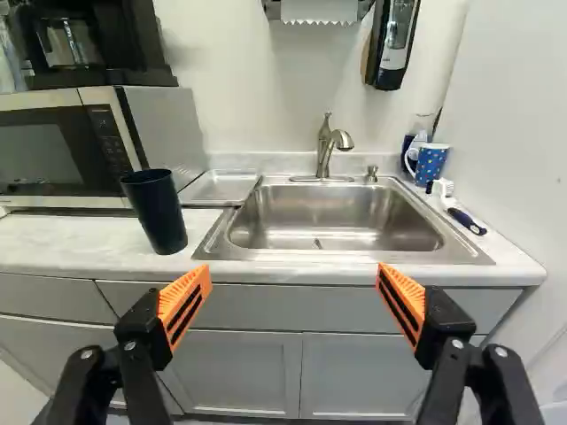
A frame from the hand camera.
Which direction, left or right, would you tug the black cup to get it farther from the middle of the image? Answer: left
A mislabeled point sits on the blue dotted mug although it was supposed to mark the black cup. Is the mistake an offset to the right or left? Answer: right
If a cord tied at the lens exactly reached the black cup, would it be too short for the blue dotted mug? Answer: yes
After mirroring the image left-to-right, is the blue dotted mug on the left or right side? Answer: left
If the blue dotted mug and the black cup were slid sideways until both sat on one line of sight from the camera, which would be hidden behind the other, the blue dotted mug or the black cup? Answer: the blue dotted mug
